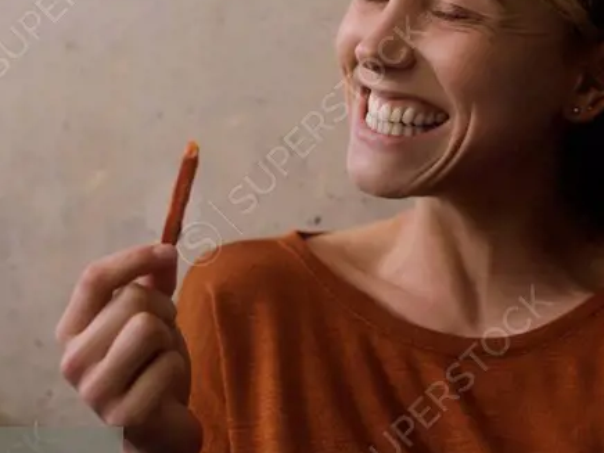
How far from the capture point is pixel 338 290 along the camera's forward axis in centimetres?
102

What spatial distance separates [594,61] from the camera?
100 cm

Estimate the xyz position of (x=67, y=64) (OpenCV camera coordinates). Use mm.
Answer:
(-261, -182, 1280)

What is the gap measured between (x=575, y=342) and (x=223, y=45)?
20.0 inches

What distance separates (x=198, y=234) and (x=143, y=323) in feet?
1.46

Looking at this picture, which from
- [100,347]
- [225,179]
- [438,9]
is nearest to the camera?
[100,347]

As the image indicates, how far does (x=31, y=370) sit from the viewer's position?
50.7 inches

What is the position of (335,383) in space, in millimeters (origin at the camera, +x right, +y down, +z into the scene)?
(31, 138, 995)

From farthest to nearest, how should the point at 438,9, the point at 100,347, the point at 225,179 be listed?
the point at 225,179 → the point at 438,9 → the point at 100,347

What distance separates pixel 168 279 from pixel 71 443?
51cm

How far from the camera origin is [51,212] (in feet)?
4.21

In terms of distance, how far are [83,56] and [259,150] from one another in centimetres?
23

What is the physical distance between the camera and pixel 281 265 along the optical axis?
1.05 meters

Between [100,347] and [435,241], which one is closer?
[100,347]

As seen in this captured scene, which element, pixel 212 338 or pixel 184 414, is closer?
pixel 184 414

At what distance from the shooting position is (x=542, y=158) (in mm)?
1041

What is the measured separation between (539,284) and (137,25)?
1.76ft

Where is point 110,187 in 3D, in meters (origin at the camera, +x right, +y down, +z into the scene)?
(-0.21, -0.04, 1.26)

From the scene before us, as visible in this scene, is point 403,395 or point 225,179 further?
point 225,179

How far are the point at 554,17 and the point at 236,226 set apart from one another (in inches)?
17.3

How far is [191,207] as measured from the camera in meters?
1.24

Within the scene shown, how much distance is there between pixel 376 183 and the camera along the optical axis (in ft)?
3.12

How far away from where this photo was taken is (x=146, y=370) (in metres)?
0.81
